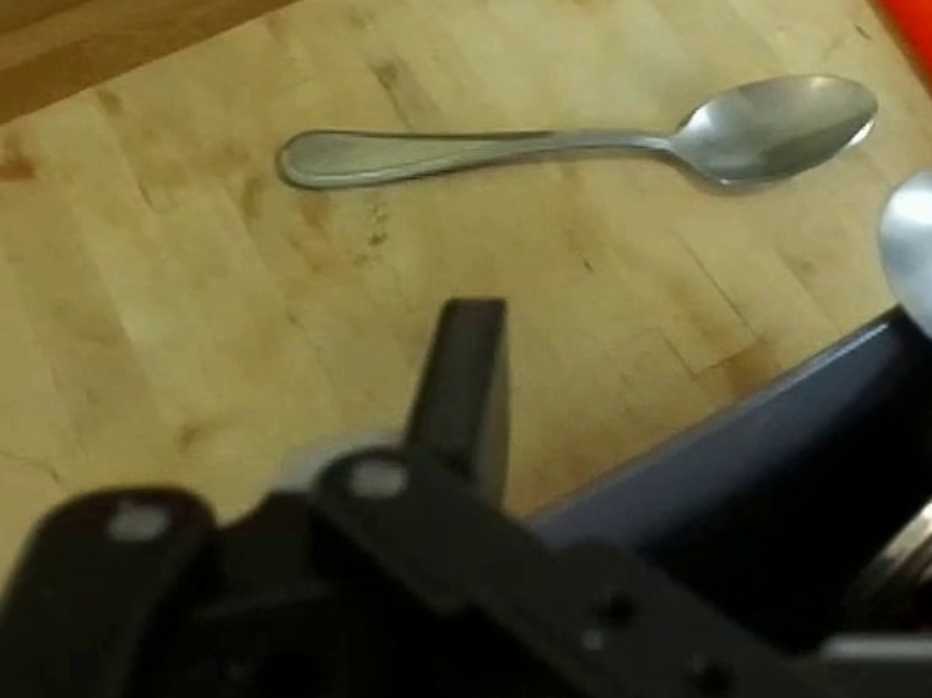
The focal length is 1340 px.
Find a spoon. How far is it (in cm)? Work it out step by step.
Position in the image: (771, 125)
Opposite edges: (297, 184), (874, 118)
Size in pixels = sqrt((874 - 297)^2 + (184 - 118)^2) = 581 px
Physical size: about 18.8 cm
Depth = focal length * physical size / size in pixels = 1340 * 18.8 / 581 = 43.4 cm
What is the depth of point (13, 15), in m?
1.720
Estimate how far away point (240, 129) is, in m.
0.457
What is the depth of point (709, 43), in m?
0.476
